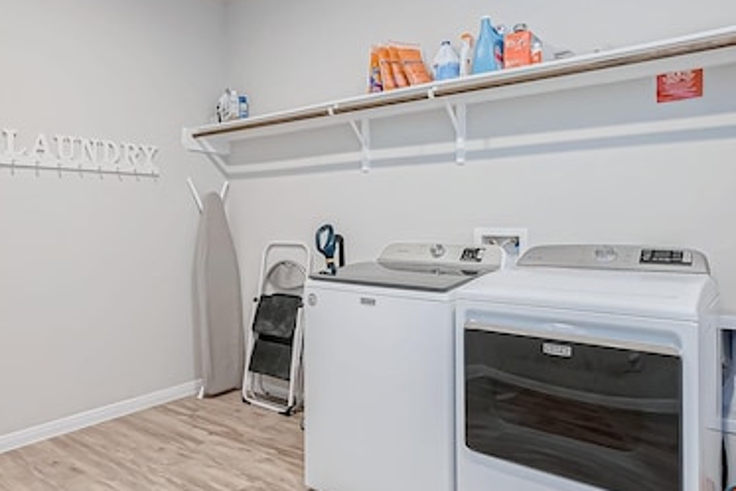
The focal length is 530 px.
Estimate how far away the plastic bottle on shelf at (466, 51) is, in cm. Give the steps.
Endpoints: (468, 32), (464, 76)
Real size: about 20.2 cm
Size in pixels = sqrt((468 - 464)^2 + (76 - 32)^2) = 44 px
Depth = focal length * real size / size in pixels = 530 * 20.2 / 44 = 243.3 cm
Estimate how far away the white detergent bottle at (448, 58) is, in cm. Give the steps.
Endpoints: (446, 40), (446, 80)
Real size: about 18.6 cm
Size in pixels = 80 - 40 = 40 px
Depth = focal length * real size / size in pixels = 530 * 18.6 / 40 = 246.4 cm
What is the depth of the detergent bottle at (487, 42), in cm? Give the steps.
Endpoints: (487, 16), (486, 72)
Real size: about 24.8 cm
Size in pixels = sqrt((487 - 486)^2 + (72 - 16)^2) = 56 px
Depth = focal length * real size / size in pixels = 530 * 24.8 / 56 = 234.7 cm
